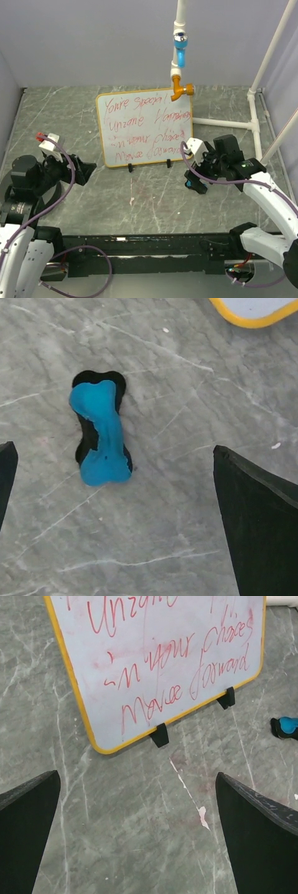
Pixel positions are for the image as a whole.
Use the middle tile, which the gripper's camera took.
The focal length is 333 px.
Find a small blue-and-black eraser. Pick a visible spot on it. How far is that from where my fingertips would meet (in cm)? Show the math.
Where the fingertips would meet: at (112, 452), depth ≈ 14.9 cm
Small blue-and-black eraser: at (101, 431), depth ≈ 22.3 cm
Forward = object depth − fingertip depth = 22.3 − 14.9 = 7.4 cm
Right of the fingertips ≈ -1.0 cm
Down from the fingertips ≈ -0.5 cm
Total distance = √(forward² + right² + down²) = √(7.4² + (-1.0)² + (-0.5)²) = 7.5 cm
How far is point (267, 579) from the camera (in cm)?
9.2
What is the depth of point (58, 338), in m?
0.235
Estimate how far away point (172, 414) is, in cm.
25.3
